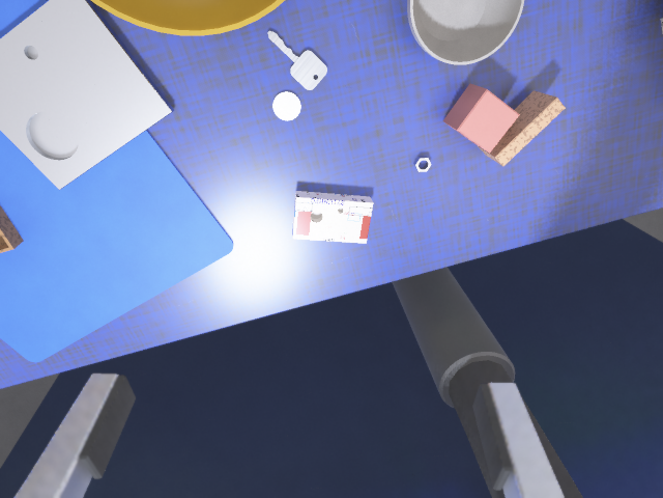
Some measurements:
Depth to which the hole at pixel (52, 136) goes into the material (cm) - 0.5 centimeters
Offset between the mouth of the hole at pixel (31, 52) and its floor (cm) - 0.5 centimeters
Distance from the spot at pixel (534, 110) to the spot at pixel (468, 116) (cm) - 6.0 centimeters
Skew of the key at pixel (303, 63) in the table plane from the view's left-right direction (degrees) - 43°
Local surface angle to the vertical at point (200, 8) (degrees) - 47°
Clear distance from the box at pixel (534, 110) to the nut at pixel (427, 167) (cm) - 4.5 centimeters
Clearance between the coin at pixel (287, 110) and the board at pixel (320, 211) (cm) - 6.3 centimeters
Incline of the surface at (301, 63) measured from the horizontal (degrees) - 1°
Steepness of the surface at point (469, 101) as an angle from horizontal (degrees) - 90°
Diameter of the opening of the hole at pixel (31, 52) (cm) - 1.0 centimeters
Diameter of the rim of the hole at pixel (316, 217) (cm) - 1.1 centimeters
